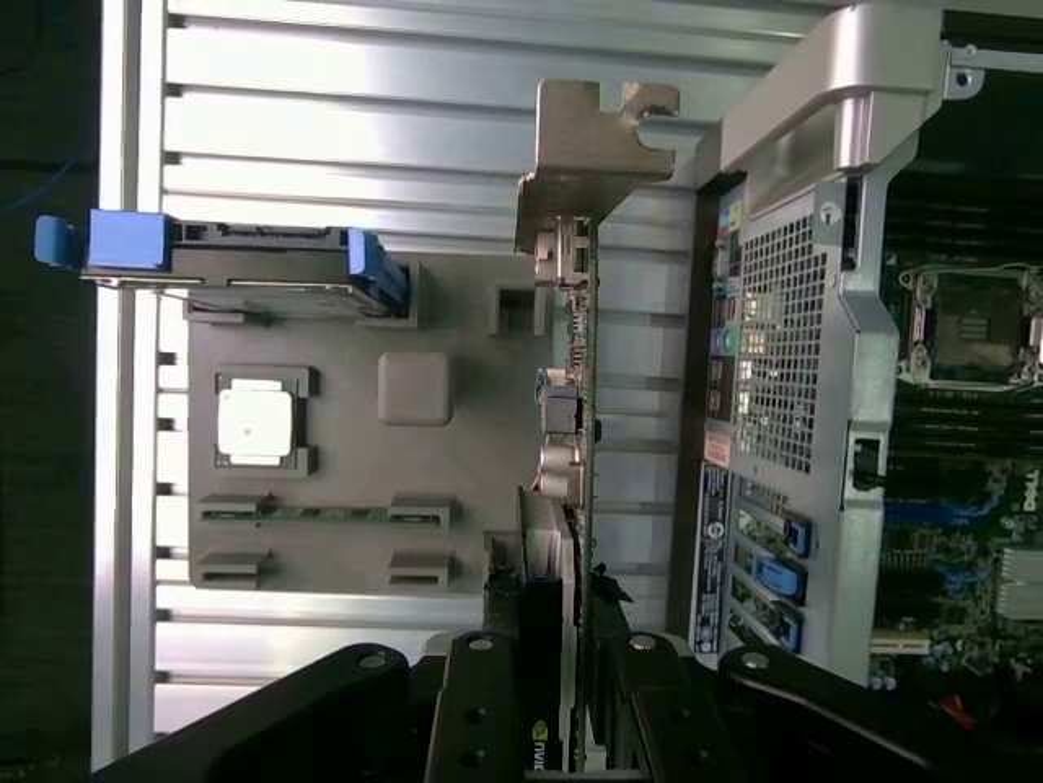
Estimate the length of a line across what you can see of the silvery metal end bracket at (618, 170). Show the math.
Actual size ≈ 2.3 cm
Endpoints: (536, 165), (670, 174)
Size in pixels = √((670 − 536)² + (174 − 165)²) = 134 px
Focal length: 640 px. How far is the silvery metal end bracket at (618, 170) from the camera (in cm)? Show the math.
Distance from the camera = focal length × actual size / size in pixels = 640 × 2.3 / 134 = 11.0 cm
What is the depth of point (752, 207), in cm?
33.7
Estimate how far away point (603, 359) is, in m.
0.404
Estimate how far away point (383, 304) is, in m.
0.296
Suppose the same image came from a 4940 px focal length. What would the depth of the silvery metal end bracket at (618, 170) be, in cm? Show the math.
Distance from the camera = focal length × actual size / size in pixels = 4940 × 2.3 / 134 = 84.8 cm
